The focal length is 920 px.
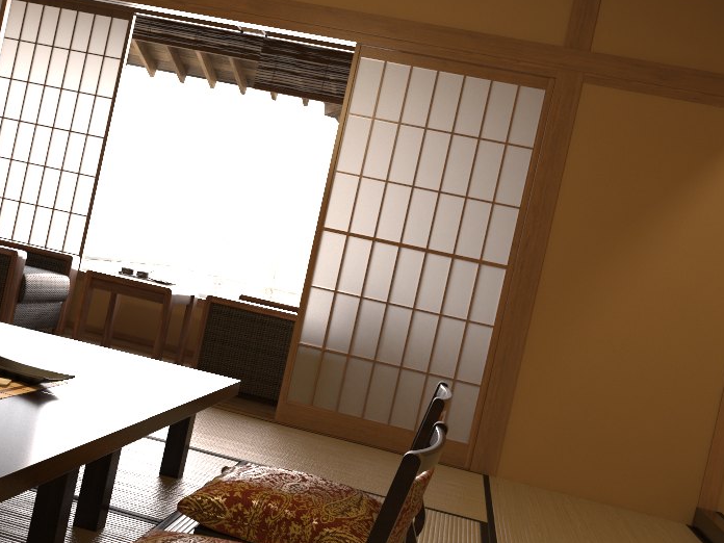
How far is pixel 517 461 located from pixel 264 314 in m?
1.53

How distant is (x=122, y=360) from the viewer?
316 centimetres

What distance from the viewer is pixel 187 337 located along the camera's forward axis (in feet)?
18.9

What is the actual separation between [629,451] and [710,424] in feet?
1.27

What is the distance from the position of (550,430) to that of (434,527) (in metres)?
1.34

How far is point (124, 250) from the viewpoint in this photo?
1277 cm

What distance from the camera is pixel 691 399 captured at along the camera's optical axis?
4.39 m

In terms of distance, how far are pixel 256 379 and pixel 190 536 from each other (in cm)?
286

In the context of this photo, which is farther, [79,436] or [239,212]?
[239,212]

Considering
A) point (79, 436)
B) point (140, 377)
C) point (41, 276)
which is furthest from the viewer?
point (41, 276)

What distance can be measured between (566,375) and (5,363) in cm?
277

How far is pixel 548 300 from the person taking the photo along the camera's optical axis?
4.47m

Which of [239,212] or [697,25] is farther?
[239,212]

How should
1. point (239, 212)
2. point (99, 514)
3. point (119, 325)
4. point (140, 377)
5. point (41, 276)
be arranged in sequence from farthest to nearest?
point (239, 212) → point (119, 325) → point (41, 276) → point (140, 377) → point (99, 514)

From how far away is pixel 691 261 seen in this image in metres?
4.40

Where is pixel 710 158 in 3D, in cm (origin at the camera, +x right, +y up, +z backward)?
(163, 53, -441)

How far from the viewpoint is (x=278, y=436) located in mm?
4266

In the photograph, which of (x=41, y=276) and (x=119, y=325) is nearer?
(x=41, y=276)

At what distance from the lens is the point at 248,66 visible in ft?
25.7

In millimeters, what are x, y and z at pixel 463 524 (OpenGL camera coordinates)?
(373, -935, -3429)

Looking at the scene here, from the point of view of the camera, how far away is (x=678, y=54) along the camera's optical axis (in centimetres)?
443

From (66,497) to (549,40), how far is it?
10.7ft

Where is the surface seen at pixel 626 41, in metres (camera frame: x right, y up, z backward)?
(1.25, 1.09, -4.46)
